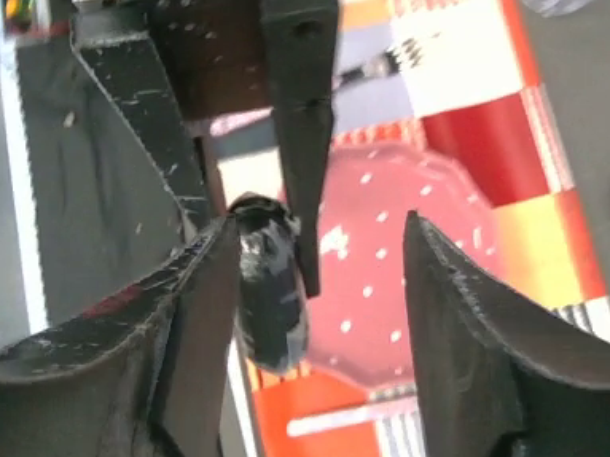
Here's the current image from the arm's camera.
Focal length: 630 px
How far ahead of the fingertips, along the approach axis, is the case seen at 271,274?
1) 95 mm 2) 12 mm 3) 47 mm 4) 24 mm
4) 24 mm
